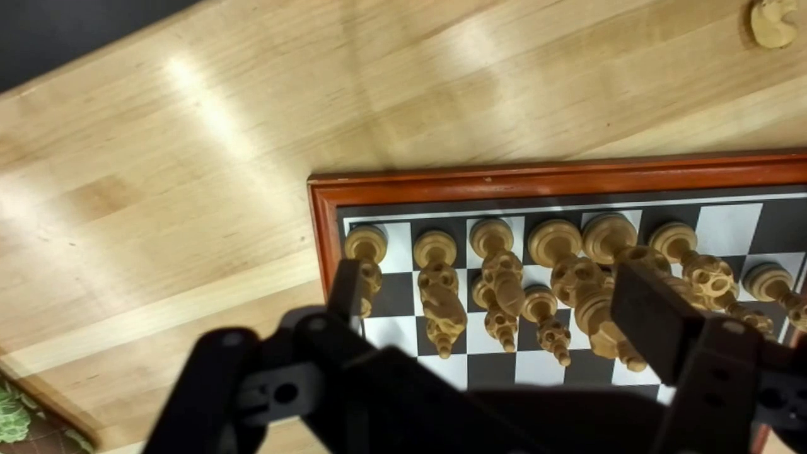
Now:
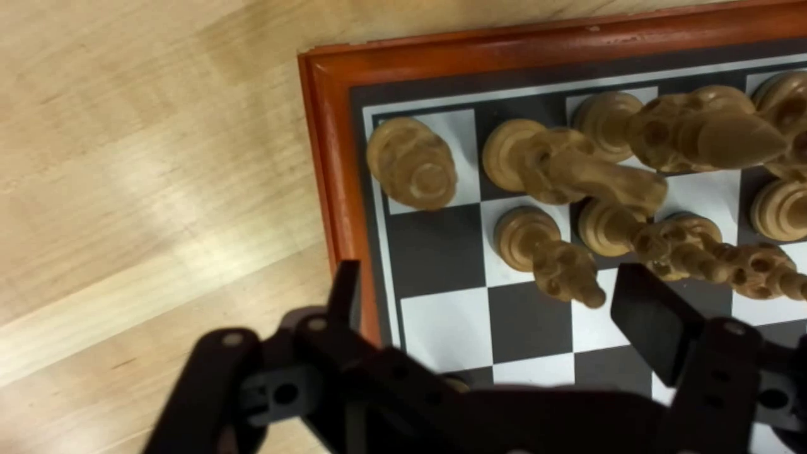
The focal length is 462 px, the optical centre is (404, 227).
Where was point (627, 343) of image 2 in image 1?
[501, 352]
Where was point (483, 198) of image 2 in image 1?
[414, 269]
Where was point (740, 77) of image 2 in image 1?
[578, 214]
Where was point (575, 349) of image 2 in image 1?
[468, 353]
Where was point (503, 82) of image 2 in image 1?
[428, 208]
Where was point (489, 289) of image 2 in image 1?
[416, 317]
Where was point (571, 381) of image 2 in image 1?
[465, 369]
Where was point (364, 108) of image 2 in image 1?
[344, 218]
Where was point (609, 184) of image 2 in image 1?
[436, 322]
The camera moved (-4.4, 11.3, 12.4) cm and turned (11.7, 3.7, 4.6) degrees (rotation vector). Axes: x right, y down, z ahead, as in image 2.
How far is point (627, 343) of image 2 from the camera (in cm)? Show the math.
In image 1: (501, 352)
Lens distortion: small
Without the rotation = (501, 352) rotated by (-11.7, -3.7, -4.6) degrees = (491, 450)
Disparity in x = 491 - 627 = -136 px
Pixels from centre = 491 - 404 = 87 px
Depth = (focal length * move right - pixels from centre * move ahead) / disparity = (462 * (-4.4) - 87 * 12.4) / (-136) = (-2032.8 - 1078.8) / (-136) = -3111.6 / (-136) = 22.9 cm
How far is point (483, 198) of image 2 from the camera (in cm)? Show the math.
In image 1: (414, 269)
Lens distortion: small
Without the rotation = (414, 269) rotated by (-11.7, -3.7, -4.6) degrees = (391, 368)
Disparity in y = 368 - 198 = 170 px
Pixels from centre = 368 - 227 = 141 px
Depth = (focal length * move down - pixels from centre * move ahead) / disparity = (462 * 11.3 - 141 * 12.4) / 170 = (5220.6 - 1748.4) / 170 = 3472.2 / 170 = 20.4 cm
